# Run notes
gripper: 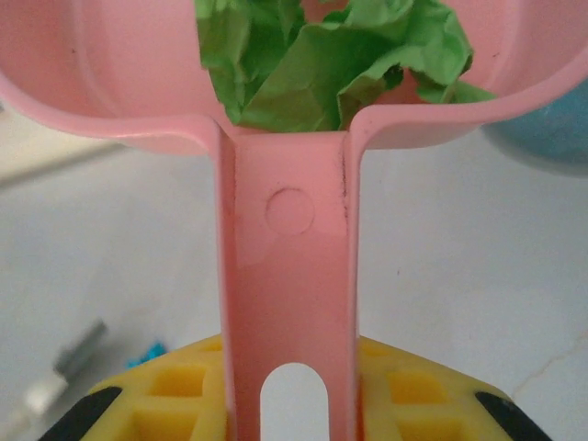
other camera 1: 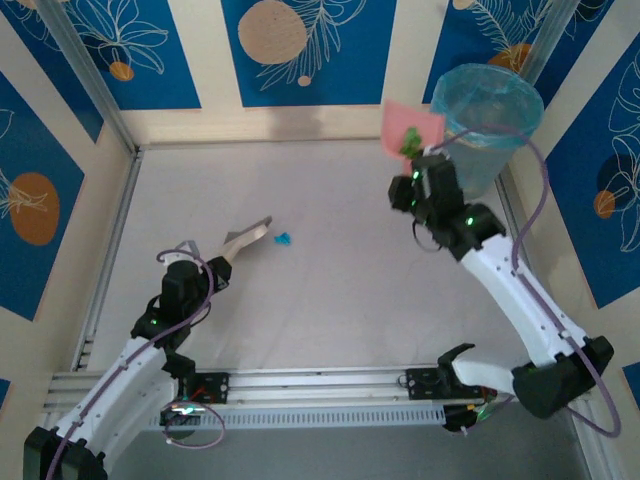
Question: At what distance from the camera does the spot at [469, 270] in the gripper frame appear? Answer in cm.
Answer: 35.9 cm

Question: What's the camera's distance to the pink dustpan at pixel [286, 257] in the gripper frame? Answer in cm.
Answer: 6.9 cm

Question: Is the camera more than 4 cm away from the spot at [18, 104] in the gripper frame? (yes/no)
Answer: yes

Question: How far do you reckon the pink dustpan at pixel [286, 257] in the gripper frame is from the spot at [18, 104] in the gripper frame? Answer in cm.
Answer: 5.8 cm

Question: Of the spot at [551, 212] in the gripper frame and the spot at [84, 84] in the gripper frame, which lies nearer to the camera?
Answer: the spot at [84, 84] in the gripper frame

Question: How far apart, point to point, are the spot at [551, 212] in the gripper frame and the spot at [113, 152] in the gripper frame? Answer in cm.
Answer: 65.2 cm

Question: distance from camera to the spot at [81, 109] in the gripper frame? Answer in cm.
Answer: 8.9 cm

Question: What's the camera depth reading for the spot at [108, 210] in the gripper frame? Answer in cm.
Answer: 57.6 cm

